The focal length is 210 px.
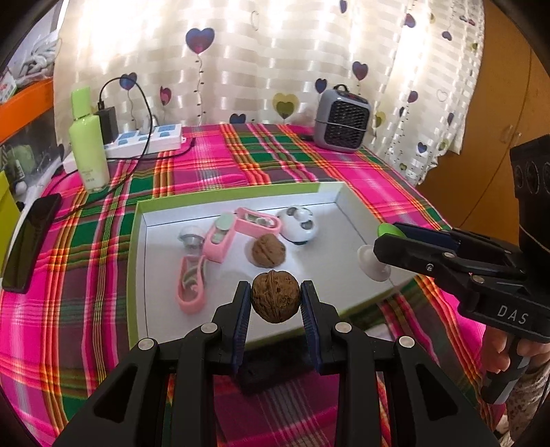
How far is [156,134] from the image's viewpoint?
0.31 meters

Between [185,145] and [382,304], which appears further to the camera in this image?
[185,145]

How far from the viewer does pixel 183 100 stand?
380 millimetres

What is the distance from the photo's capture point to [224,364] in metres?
0.06

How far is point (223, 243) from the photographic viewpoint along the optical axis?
17.7 centimetres

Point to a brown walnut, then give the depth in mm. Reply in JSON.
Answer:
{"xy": [275, 301], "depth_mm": 108}

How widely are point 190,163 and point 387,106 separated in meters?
0.64

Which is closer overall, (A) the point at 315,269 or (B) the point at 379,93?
(A) the point at 315,269

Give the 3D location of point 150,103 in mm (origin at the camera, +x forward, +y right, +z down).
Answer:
(361, -291, -303)

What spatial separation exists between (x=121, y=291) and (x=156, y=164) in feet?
0.70

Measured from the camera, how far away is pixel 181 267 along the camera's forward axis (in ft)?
0.51

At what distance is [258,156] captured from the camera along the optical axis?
34.2 centimetres

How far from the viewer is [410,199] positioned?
1.129ft

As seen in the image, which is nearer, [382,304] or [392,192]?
[382,304]

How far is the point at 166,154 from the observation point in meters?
0.31

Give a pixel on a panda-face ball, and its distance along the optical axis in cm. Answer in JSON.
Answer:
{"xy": [297, 225], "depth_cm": 21.1}

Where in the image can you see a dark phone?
(29, 241)

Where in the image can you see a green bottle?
(88, 144)

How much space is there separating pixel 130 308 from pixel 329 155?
16.23 inches

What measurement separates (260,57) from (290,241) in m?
0.45

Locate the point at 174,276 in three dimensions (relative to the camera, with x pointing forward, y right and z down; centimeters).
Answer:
(16.8, -8.8, 3.7)
